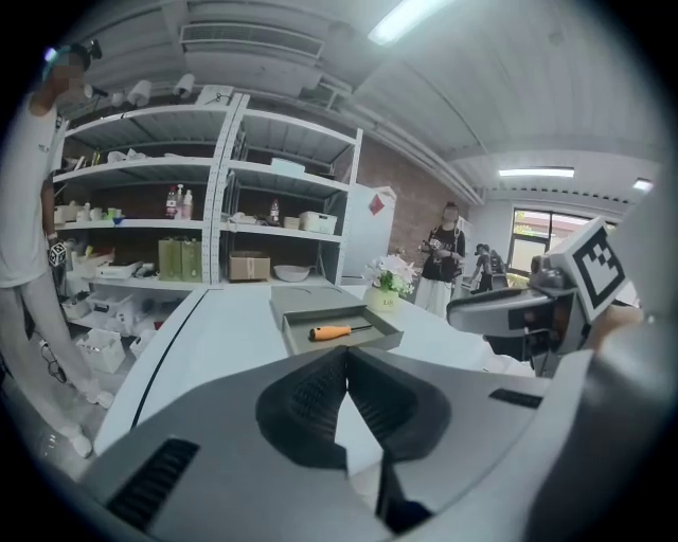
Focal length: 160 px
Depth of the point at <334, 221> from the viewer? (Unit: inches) ~48.4 inches
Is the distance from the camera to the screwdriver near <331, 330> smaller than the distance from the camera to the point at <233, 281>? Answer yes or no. yes
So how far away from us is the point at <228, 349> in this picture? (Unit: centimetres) ~24.3 centimetres
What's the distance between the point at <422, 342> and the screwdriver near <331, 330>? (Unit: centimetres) ~23.7 centimetres
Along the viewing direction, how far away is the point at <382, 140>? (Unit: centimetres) ~177.5 centimetres
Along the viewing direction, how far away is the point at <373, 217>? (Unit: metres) ~1.437 metres
